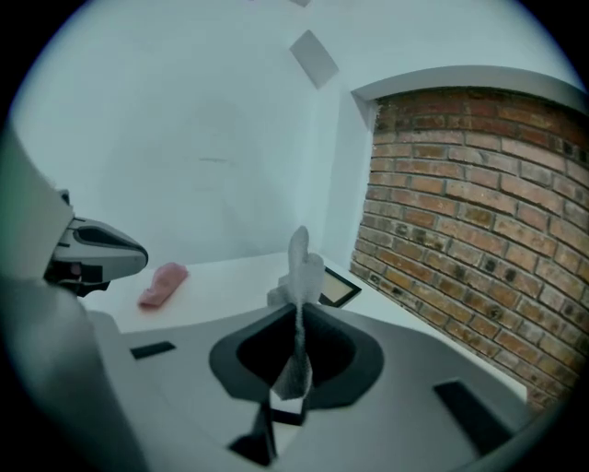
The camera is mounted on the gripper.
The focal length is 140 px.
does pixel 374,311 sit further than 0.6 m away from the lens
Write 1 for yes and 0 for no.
0

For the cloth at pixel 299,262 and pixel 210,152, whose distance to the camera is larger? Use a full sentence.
For the cloth at pixel 299,262 versus pixel 210,152, the deeper object is pixel 210,152.

